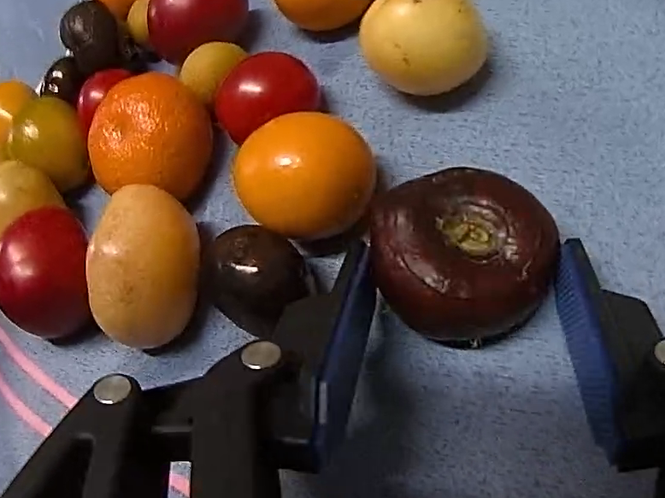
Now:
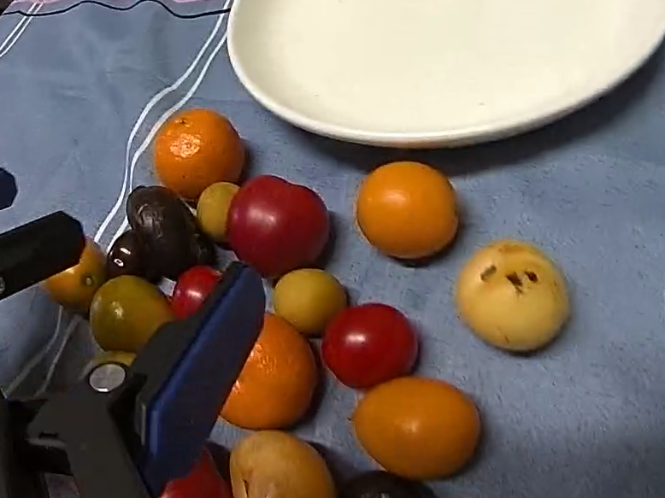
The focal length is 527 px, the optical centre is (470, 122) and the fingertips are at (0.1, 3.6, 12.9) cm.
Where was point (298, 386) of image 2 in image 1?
[182, 144]
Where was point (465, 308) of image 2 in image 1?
[365, 42]
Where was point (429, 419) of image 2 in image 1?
[308, 152]
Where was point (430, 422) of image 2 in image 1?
[309, 155]
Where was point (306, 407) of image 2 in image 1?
[197, 181]
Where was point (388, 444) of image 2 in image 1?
[262, 188]
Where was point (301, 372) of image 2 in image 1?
[187, 129]
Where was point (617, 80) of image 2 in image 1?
out of view
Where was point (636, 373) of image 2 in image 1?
[574, 123]
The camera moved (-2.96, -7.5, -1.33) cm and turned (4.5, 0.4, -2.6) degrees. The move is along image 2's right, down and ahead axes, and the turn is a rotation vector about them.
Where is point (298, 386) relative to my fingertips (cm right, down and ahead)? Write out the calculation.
Same point in image 1: (182, 144)
Lens distortion: too large to triangulate
Depth by eye ≈ 15.3 cm
Right of the camera ≈ -5.7 cm
Down from the camera ≈ 8.8 cm
From the fingertips = (right, down, depth) - fingertips = (-5.7, 8.8, 15.3) - (0.1, 3.6, 12.9) = (-5.8, 5.2, 2.4) cm
Between the fingers? no
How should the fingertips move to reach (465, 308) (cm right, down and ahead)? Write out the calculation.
Same point in image 1: (365, 42)
Lens distortion: small
Corrected for the turn = (365, 42) rotated by (-4.5, -0.4, 2.6) degrees = (365, 79)
Shift in y = 79 - 308 = -229 px
Pixels from centre = 79 - 122 = -43 px
Depth = (focal length · move down - pixels from centre · move ahead) / shift = (527 · (-7.5) - (-43) · (-1.33)) / (-229) = (-3952.5 - 57.19) / (-229) = -4009.69 / (-229) = 17.5 cm
Right of the camera ≈ -0.2 cm
Down from the camera ≈ 6.5 cm
From the fingertips = (right, down, depth) - fingertips = (-0.2, 6.5, 17.5) - (0.1, 3.6, 12.9) = (-0.3, 2.9, 4.6) cm
Between the fingers? no
